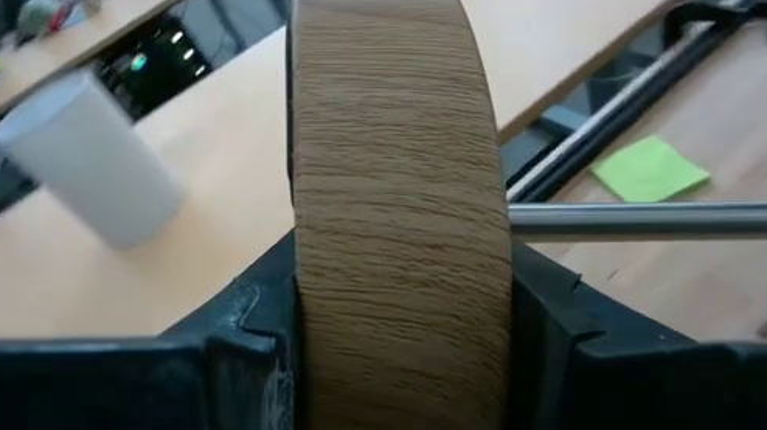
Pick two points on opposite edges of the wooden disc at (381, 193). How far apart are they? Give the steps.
Real size ≈ 3.2 cm
Edges: (294, 199), (502, 187)
Size in the image = sqrt((502 - 294)^2 + (199 - 187)^2) = 208 px
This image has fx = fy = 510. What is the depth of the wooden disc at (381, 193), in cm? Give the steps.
Distance = focal length * real size / size in the image = 510 * 3.2 / 208 = 7.8 cm
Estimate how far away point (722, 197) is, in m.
0.43
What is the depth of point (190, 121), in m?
1.01
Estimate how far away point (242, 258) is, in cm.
65.7
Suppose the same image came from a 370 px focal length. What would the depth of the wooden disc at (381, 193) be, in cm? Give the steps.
Distance = focal length * real size / size in the image = 370 * 3.2 / 208 = 5.7 cm
